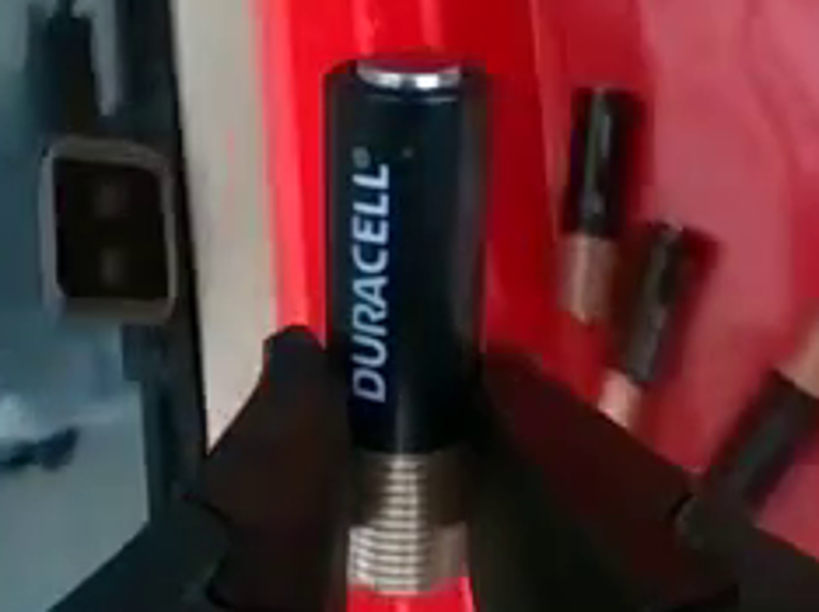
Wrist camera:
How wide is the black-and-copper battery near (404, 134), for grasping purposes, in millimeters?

~12 millimeters

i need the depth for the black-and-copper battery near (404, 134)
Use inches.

~3.4 inches

